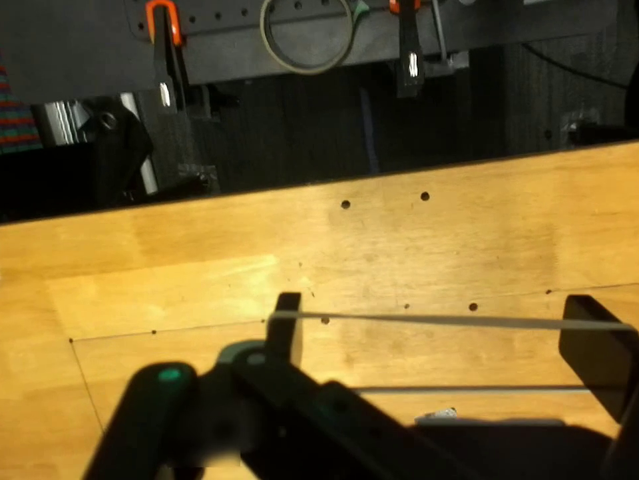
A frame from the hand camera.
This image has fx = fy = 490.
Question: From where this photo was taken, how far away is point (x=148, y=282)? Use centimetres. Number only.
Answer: 55

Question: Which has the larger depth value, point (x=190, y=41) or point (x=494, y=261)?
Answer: point (x=190, y=41)

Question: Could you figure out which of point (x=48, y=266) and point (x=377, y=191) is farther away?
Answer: point (x=48, y=266)

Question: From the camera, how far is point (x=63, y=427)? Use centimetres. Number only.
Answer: 63

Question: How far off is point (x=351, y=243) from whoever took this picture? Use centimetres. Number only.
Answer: 51

